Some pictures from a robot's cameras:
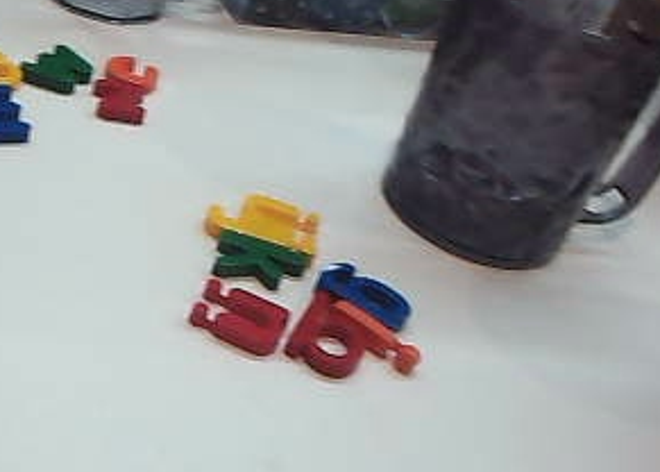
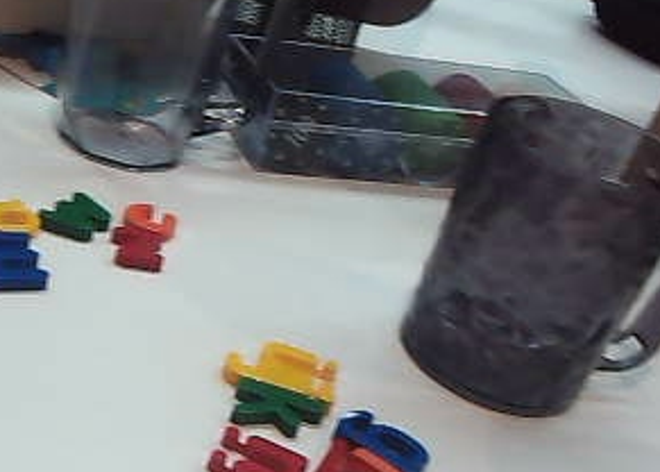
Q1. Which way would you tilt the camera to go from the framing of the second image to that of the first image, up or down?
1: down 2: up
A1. 1: down

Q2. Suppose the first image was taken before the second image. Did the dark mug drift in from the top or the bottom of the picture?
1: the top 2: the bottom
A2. 1: the top

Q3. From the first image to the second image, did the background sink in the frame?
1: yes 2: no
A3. 1: yes

